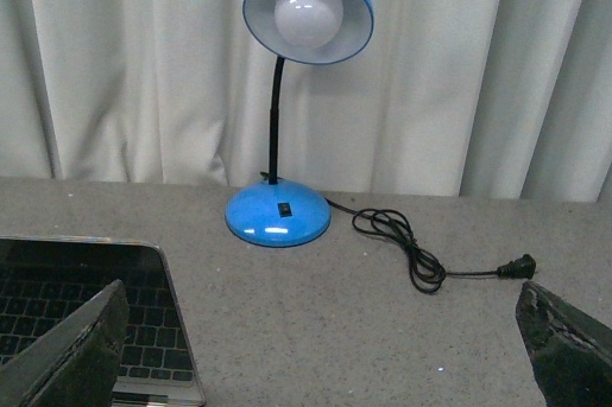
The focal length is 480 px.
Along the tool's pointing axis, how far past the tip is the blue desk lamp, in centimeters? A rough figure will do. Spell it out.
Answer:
Thirty-three centimetres.
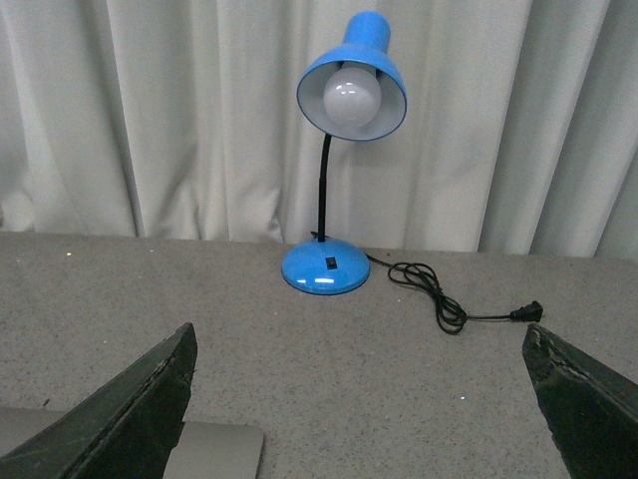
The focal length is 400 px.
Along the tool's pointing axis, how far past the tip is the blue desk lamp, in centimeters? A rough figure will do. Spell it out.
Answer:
Thirty-three centimetres.
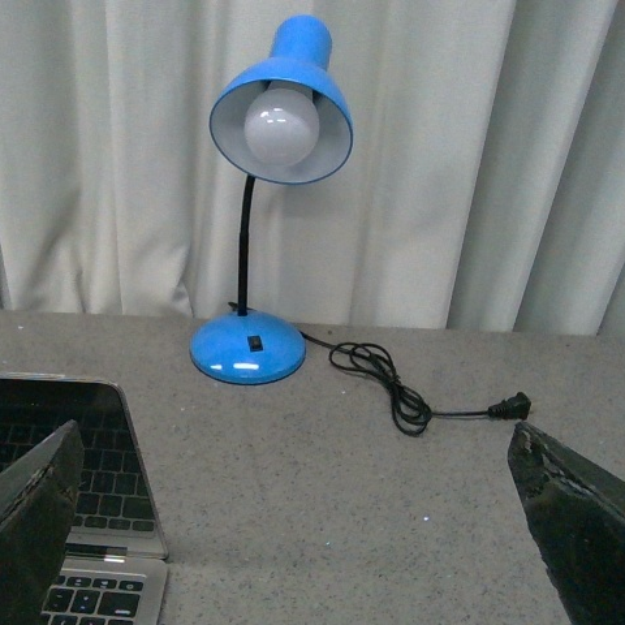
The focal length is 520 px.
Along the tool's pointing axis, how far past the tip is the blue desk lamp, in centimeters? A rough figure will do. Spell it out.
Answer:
Thirty-three centimetres.
